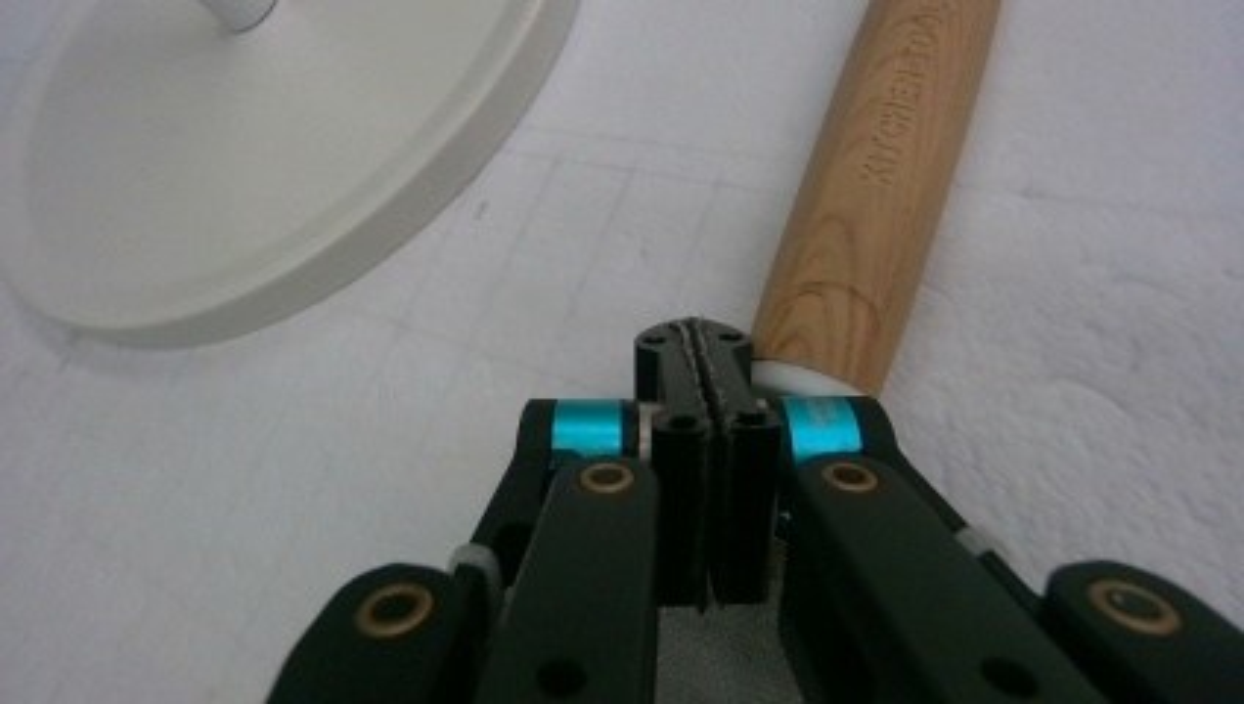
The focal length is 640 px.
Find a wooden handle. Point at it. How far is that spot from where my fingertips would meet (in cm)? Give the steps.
Where the fingertips would meet: pixel (672, 388), depth ≈ 11.2 cm
Wooden handle: pixel (884, 192), depth ≈ 10.6 cm
Forward = object depth - fingertip depth = 10.6 - 11.2 = -0.6 cm
Right of the fingertips ≈ 3.5 cm
Down from the fingertips ≈ -3.3 cm
Total distance = √(forward² + right² + down²) = √((-0.6)² + 3.5² + (-3.3)²) = 4.8 cm
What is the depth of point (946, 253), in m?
0.109
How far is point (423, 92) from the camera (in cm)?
14.6
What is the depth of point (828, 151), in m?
0.113
